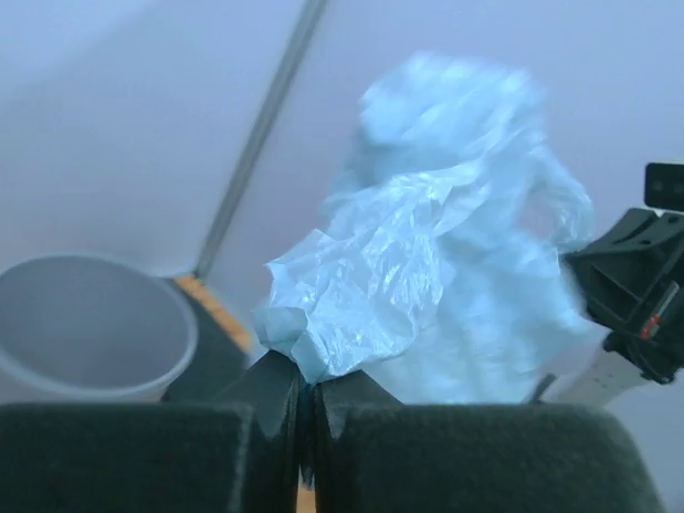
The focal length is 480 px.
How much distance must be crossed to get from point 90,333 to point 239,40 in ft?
1.87

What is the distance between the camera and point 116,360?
658mm

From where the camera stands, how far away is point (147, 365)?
0.62 m

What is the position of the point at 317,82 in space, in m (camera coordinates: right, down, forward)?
(-0.049, -0.339, 0.931)

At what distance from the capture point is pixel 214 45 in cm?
82.5

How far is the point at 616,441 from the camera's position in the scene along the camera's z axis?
0.04 meters

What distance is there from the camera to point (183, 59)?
794 millimetres

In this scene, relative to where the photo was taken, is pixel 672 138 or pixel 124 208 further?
pixel 124 208

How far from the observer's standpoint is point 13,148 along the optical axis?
66.1cm

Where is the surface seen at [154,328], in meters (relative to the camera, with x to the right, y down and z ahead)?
(-0.253, 0.097, 0.624)

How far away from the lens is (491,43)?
0.76 meters

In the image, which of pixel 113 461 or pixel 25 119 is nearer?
pixel 113 461

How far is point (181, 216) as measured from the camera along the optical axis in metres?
1.04

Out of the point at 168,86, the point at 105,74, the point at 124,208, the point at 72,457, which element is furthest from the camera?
the point at 124,208

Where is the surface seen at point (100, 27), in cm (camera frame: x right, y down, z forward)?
(-34.3, -32.5, 65.2)

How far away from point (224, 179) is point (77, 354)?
529mm

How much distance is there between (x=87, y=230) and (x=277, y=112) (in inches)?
17.47

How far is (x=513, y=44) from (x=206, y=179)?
0.64 metres

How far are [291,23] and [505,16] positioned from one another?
1.309 feet

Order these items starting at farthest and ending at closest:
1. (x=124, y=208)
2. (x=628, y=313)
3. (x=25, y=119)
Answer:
1. (x=124, y=208)
2. (x=25, y=119)
3. (x=628, y=313)

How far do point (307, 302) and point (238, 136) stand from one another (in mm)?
973

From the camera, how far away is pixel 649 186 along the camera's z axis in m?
0.41

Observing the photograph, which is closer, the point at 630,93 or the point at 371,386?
the point at 371,386
